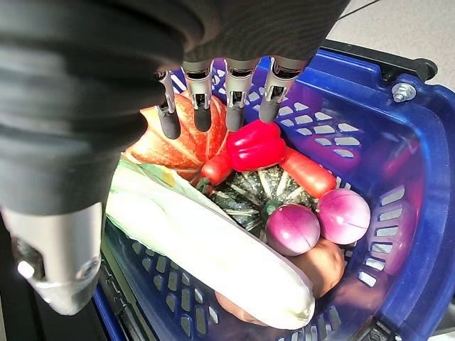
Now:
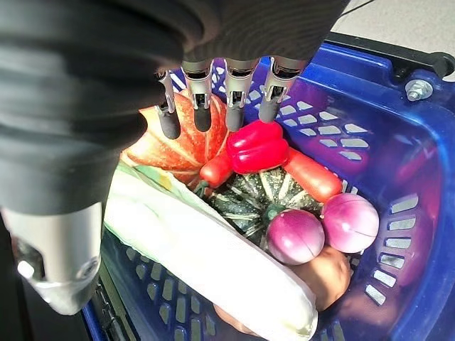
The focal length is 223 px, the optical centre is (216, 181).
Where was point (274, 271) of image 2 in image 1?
[274, 260]
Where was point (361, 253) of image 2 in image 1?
[354, 244]
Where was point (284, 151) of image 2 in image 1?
[282, 150]
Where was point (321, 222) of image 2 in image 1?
[317, 215]
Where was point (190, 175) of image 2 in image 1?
[191, 173]
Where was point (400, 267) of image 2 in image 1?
[389, 252]
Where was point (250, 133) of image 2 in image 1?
[250, 132]
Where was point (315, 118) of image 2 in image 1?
[311, 119]
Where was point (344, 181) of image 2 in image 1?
[338, 177]
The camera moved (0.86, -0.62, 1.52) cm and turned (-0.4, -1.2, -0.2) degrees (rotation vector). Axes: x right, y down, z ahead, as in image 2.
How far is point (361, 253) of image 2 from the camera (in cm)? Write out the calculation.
In image 1: (354, 244)
Lens distortion: small
Corrected for the turn = (354, 244) rotated by (0.4, 1.2, 0.2) degrees = (360, 244)
Disparity in y = 244 - 253 = -9 px, too small to triangulate
Depth by eye ≈ 27.3 cm
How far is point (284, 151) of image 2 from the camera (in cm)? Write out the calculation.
In image 1: (282, 150)
Lens distortion: small
Corrected for the turn = (282, 150) rotated by (0.4, 1.2, 0.2) degrees = (287, 148)
Disparity in x = 287 - 284 = 3 px, too small to triangulate
Depth by eye ≈ 32.4 cm
